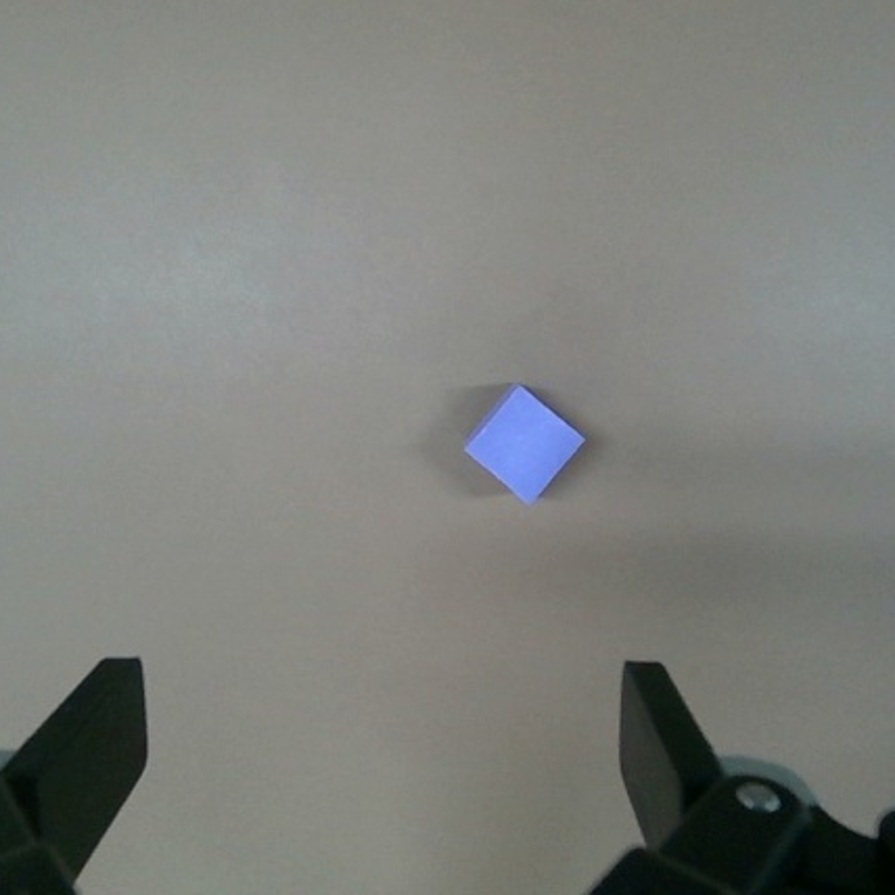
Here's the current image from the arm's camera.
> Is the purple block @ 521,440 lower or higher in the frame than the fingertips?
Higher.
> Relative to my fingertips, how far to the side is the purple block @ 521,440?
7.1 cm right.
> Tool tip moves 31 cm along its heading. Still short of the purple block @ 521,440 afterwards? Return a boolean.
true
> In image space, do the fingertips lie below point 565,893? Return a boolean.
False.
